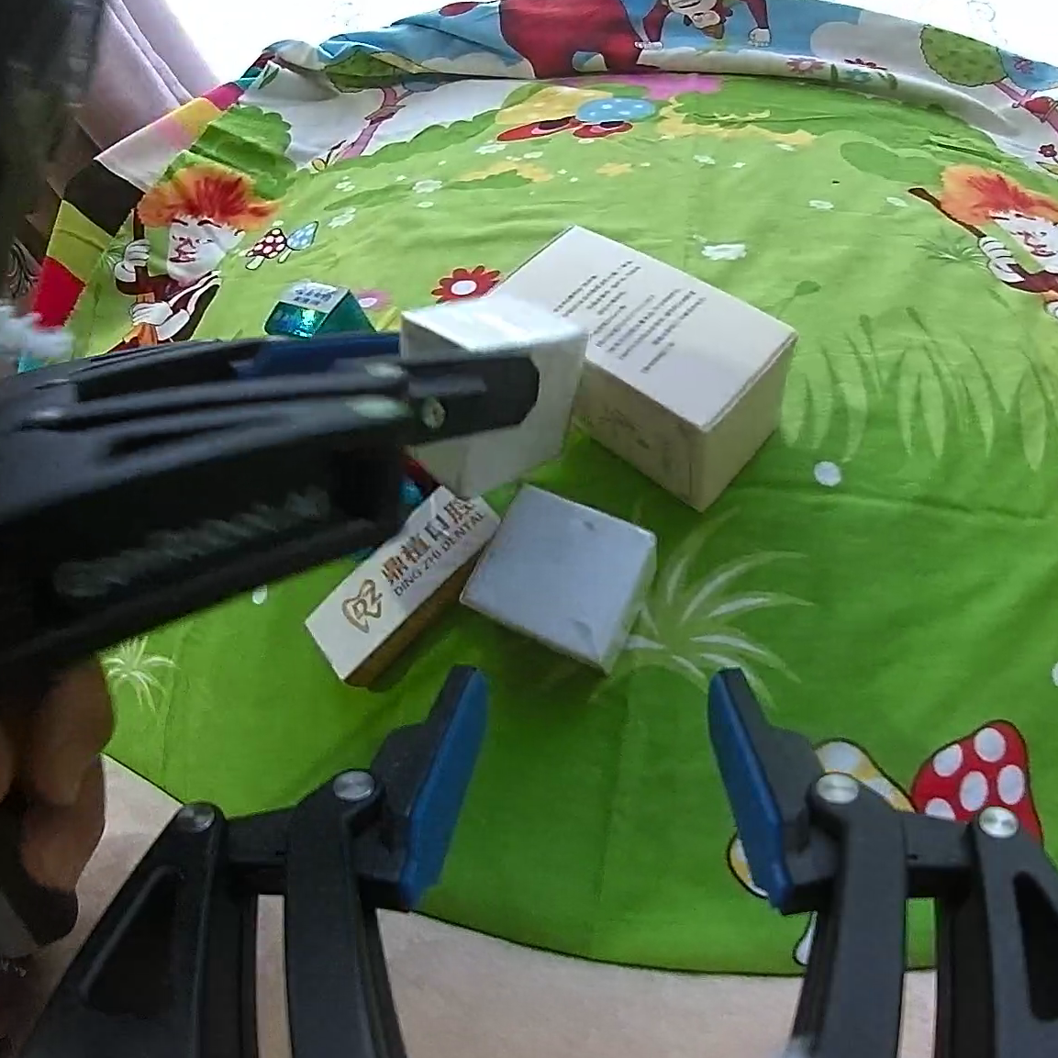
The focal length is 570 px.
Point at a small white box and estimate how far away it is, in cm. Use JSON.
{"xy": [559, 576], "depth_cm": 15.7}
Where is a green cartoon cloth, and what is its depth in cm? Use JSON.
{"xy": [912, 512], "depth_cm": 18.2}
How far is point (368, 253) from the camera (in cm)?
28.6
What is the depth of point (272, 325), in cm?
16.9
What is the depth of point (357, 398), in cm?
8.1
